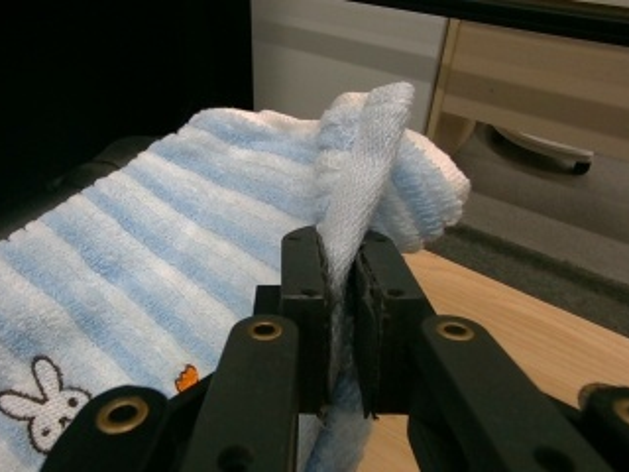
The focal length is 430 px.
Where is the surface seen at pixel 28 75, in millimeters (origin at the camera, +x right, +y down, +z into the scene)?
(-864, -484, 1243)

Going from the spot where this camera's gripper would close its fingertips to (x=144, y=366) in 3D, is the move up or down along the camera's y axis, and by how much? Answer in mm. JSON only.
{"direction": "down", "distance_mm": 30}

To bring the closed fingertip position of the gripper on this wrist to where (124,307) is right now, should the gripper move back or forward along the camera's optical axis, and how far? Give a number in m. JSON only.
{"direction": "forward", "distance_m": 0.021}

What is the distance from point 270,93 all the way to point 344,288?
63.67 inches

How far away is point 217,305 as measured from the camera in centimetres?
13.2

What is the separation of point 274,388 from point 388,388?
3.1 centimetres

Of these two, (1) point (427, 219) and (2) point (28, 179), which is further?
(2) point (28, 179)

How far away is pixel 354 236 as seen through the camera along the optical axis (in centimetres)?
10.5

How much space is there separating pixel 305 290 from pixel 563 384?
1.164ft

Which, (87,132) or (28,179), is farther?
(87,132)

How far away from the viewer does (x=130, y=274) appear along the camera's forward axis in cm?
14.4

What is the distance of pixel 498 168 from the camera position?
168.9 centimetres

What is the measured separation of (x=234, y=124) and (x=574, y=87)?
4.011 feet

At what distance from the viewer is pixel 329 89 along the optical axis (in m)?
1.473

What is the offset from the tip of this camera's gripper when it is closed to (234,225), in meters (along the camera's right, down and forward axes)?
(-0.034, -0.010, 0.047)

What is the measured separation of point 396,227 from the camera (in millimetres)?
133

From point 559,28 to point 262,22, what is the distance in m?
0.970

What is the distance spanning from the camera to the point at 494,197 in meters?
1.541

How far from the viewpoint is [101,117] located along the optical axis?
1508mm

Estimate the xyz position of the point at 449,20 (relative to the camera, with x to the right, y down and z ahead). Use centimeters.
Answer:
(37.1, -59.6, 119.2)

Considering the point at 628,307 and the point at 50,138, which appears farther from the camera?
the point at 50,138

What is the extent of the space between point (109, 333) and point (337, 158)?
0.090 meters

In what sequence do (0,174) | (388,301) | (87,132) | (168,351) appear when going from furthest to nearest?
(87,132)
(0,174)
(168,351)
(388,301)

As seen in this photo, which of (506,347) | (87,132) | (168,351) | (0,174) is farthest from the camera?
(87,132)

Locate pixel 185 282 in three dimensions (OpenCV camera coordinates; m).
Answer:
(-0.043, 0.015, 0.141)

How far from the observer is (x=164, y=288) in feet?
0.459

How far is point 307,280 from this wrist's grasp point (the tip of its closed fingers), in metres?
0.029
